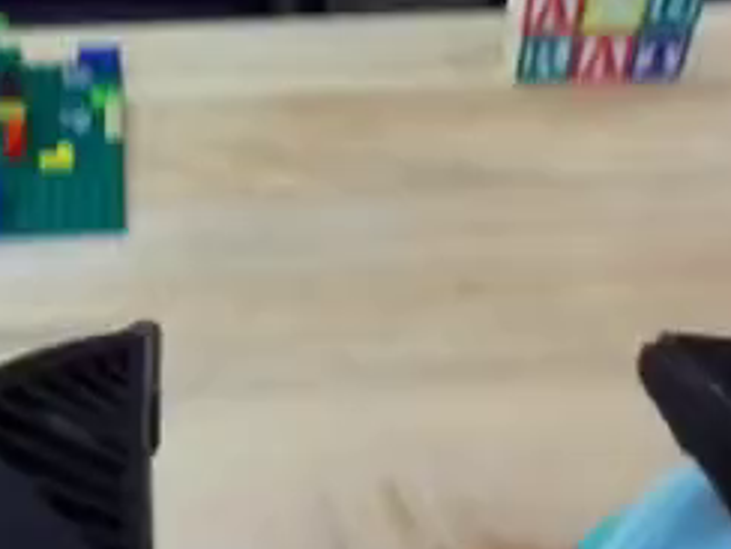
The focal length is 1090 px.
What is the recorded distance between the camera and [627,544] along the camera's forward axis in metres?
0.319

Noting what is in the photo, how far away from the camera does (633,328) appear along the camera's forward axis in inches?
18.02

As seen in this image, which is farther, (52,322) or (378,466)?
(52,322)

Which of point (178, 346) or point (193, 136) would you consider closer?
point (178, 346)

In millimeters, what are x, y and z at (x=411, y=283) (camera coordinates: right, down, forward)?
(18, 4, 468)

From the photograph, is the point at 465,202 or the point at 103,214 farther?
the point at 465,202

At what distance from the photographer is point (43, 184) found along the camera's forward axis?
498 millimetres

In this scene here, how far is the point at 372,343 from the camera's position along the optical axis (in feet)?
1.432

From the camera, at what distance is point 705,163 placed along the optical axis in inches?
22.09

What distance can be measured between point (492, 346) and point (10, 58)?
274mm

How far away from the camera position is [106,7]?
1.457 metres

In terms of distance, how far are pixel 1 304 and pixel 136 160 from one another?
0.122 meters

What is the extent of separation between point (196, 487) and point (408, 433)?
8.0 cm

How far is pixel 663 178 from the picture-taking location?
54.6 cm

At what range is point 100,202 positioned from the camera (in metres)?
0.492

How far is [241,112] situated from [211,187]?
0.073 meters

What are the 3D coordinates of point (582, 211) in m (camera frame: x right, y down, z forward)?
(0.096, -0.029, 0.520)

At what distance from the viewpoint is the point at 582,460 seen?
0.399 meters

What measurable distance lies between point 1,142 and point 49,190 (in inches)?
1.94

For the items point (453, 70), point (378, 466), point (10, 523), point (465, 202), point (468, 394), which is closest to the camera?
point (10, 523)

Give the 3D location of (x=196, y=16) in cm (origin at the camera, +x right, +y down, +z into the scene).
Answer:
(-23.0, -35.2, 146.9)

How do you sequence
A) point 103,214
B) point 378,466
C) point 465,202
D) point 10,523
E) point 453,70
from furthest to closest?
point 453,70
point 465,202
point 103,214
point 378,466
point 10,523

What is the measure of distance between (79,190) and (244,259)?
91mm
